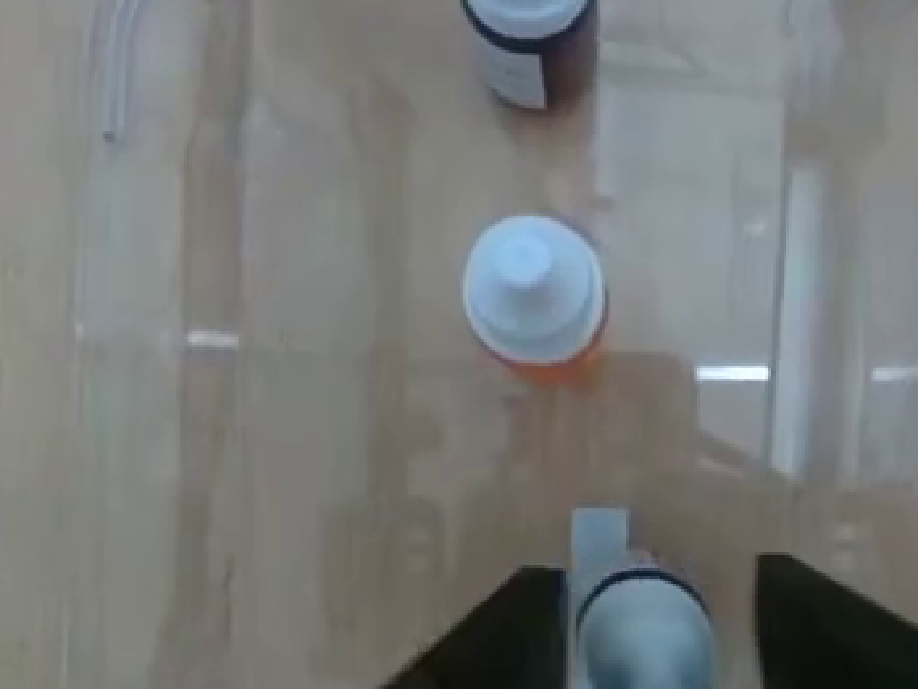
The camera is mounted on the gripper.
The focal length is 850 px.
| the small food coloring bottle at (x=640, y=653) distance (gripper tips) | 0.01 m |
